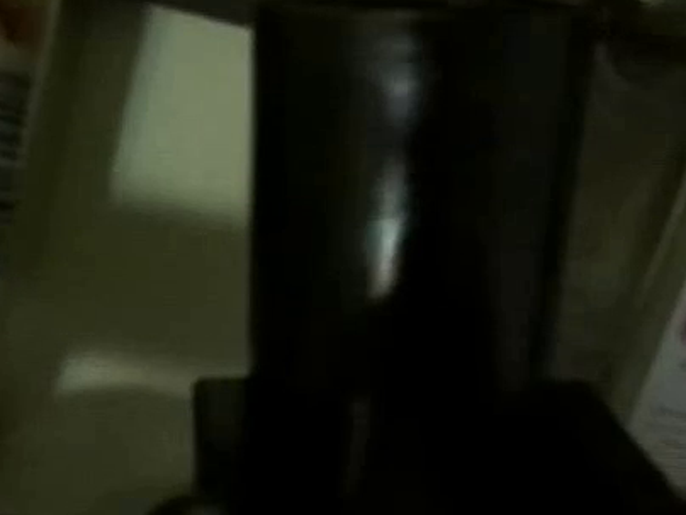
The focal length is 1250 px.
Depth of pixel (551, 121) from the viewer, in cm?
13.8 cm
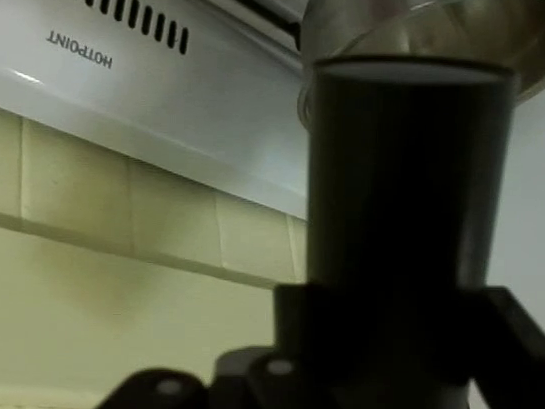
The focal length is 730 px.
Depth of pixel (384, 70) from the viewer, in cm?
14.6 cm
